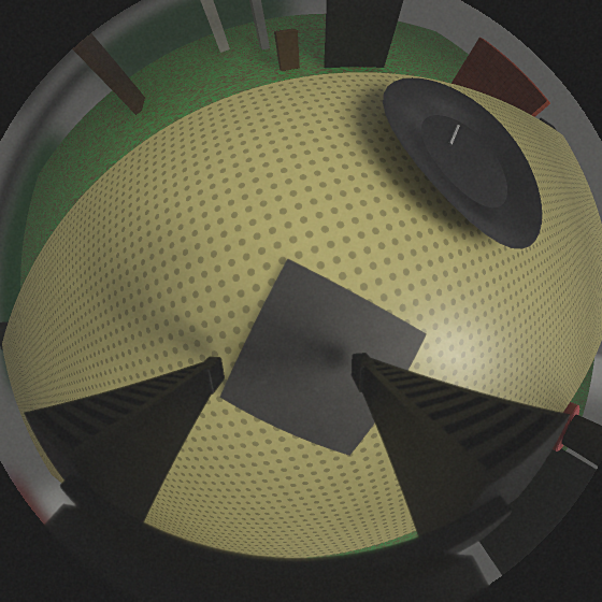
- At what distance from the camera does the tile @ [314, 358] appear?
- I'd estimate 4.8in.
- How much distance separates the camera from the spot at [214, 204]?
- Looks like 5.0in.
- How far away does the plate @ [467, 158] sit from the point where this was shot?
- Maybe 4.6in.
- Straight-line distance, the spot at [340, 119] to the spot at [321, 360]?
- 7.2in or so.
